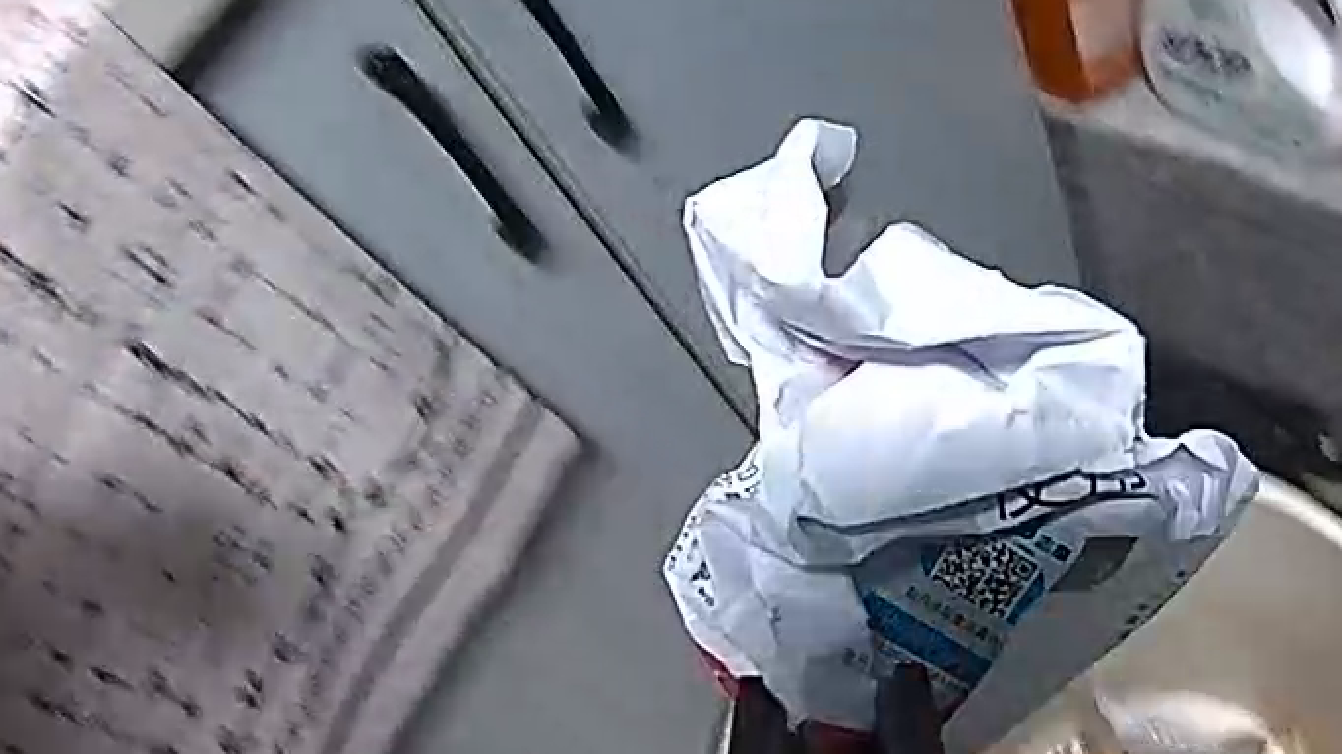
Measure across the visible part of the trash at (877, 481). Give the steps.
True size ≈ 5.3 cm
Edge pixels: (743, 675), (1016, 283)
Apparent size = sqrt((1016 - 743)^2 + (675 - 283)^2) = 478 px
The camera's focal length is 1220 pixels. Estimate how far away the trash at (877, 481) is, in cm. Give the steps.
Distance = focal length * true size / apparent size = 1220 * 5.3 / 478 = 13.5 cm
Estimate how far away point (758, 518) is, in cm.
13.3
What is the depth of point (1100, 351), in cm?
12.7
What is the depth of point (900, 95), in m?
0.70
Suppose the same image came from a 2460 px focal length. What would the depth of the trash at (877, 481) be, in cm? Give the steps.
Distance = focal length * true size / apparent size = 2460 * 5.3 / 478 = 27.3 cm
